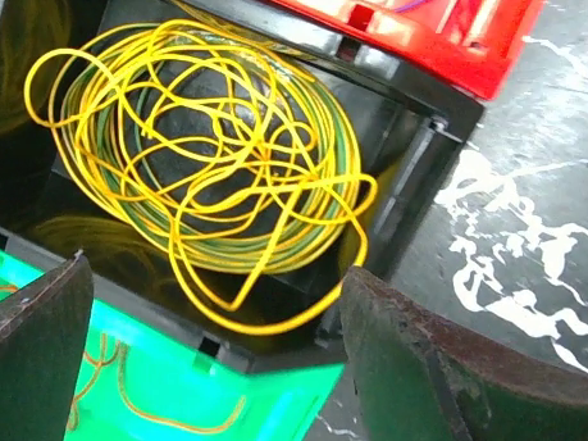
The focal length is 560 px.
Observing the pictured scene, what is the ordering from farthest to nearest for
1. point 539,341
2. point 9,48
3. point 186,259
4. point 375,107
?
point 539,341, point 375,107, point 186,259, point 9,48

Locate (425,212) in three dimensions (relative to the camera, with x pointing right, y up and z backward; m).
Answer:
(0.051, 0.003, -0.226)

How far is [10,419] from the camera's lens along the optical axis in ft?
0.291

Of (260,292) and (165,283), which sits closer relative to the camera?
(165,283)

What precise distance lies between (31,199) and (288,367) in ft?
0.426

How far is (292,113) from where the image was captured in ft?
0.811

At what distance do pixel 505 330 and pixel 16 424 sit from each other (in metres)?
0.231

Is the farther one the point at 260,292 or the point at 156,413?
the point at 156,413

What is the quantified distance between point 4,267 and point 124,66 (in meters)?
0.101

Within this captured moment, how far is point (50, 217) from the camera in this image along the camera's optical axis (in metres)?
0.223

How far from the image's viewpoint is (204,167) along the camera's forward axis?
26.0cm

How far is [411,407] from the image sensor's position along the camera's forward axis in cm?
9.7

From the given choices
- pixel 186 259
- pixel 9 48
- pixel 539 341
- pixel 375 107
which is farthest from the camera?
pixel 539 341

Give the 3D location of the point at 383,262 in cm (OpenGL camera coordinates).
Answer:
(3.5, -1.6, -22.8)

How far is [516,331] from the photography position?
27.1 centimetres

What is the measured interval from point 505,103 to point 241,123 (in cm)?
11.3

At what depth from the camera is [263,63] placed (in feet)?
0.754

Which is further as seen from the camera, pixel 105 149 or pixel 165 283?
pixel 105 149

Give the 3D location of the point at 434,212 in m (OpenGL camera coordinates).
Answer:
(0.063, 0.004, -0.261)

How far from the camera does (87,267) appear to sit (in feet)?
0.457

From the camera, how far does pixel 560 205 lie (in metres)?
0.256

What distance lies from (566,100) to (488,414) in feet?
0.685

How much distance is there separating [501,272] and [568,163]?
55 mm
